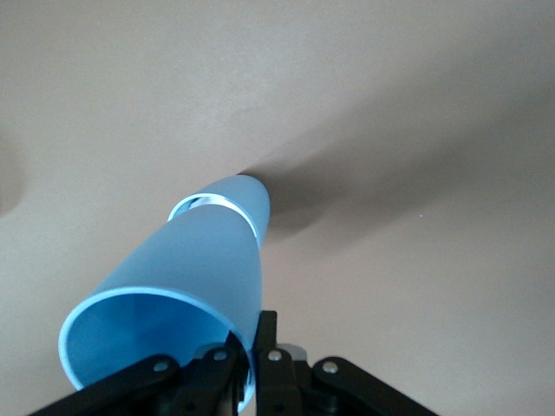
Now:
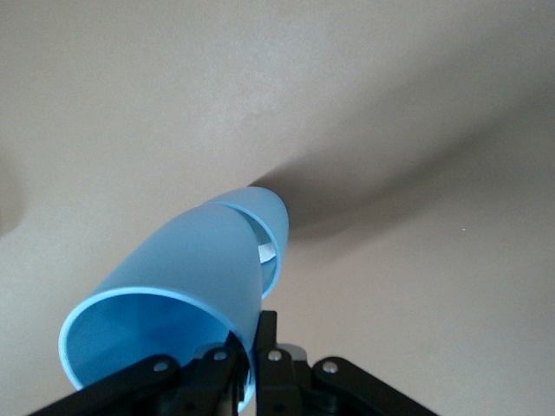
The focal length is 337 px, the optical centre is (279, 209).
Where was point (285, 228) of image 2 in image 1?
[267, 210]
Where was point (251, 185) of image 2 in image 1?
[239, 173]
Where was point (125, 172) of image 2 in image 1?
[123, 158]
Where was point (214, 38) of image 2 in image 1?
[209, 41]
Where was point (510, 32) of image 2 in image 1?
[458, 50]
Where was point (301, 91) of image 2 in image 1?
[284, 91]
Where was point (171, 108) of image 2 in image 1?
[168, 101]
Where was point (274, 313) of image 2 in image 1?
on the gripper
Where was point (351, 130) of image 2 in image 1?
[327, 126]
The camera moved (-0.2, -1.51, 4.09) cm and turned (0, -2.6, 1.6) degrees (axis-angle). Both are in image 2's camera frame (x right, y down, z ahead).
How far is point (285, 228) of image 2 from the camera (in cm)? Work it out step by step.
Match in image 1: (267, 210)
Lens distortion: small
Without the rotation = (267, 210) rotated by (0, 2.6, -1.6) degrees = (282, 210)
Disparity in y = 210 - 228 = -18 px
Pixels from centre = 210 - 209 = 1 px
Depth = (focal length * move down - pixels from centre * move ahead) / disparity = (337 * (-1.51) - 1 * 4.09) / (-18) = (-508.87 - 4.09) / (-18) = -512.96 / (-18) = 28.5 cm
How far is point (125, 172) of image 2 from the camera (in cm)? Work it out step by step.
Match in image 1: (123, 158)
Lens distortion: small
Without the rotation = (123, 158) rotated by (0, 2.6, -1.6) degrees = (140, 163)
Disparity in x = 140 - 125 = 15 px
Pixels from centre = 140 - 279 = -139 px
Depth = (focal length * move right - pixels from centre * move ahead) / disparity = (337 * (-0.2) - (-139) * 4.09) / 15 = (-67.4 - (-568.51)) / 15 = 501.11 / 15 = 33.4 cm
